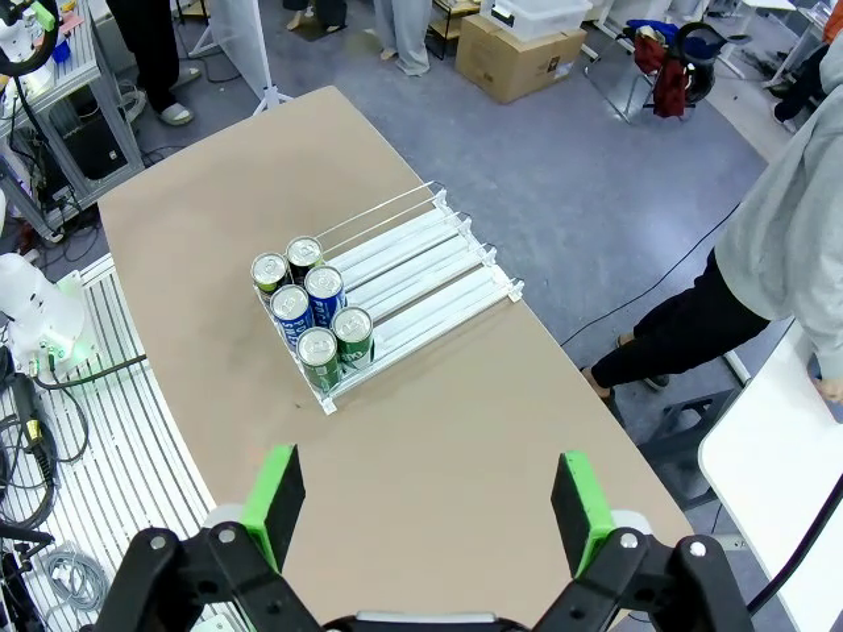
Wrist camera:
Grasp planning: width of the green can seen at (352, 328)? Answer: Looks like 0.047 meters.
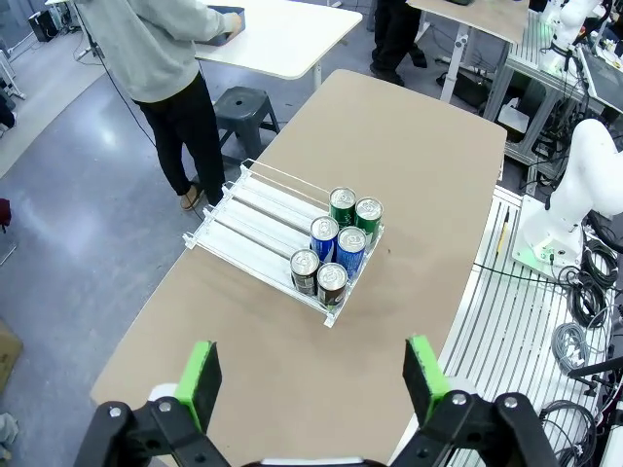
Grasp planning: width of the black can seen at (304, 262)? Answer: Looks like 0.044 meters.
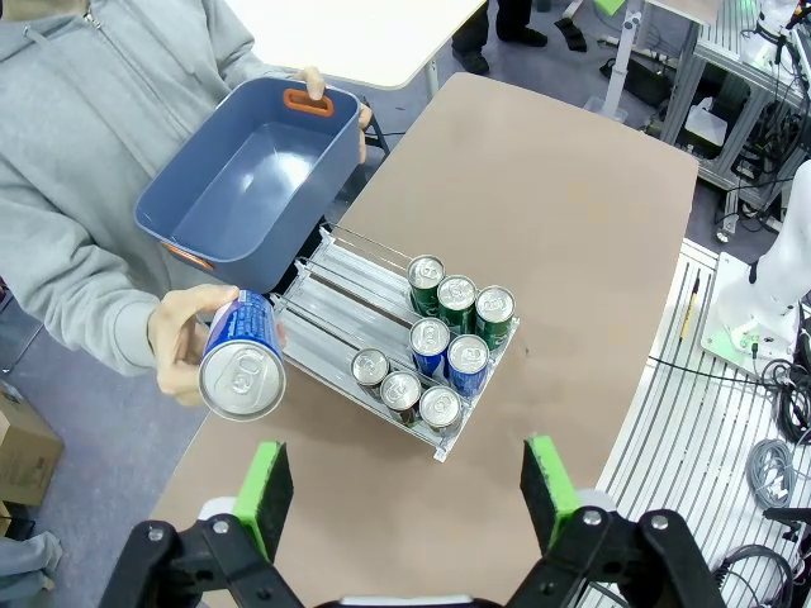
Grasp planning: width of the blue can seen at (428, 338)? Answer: Looks like 0.043 meters.
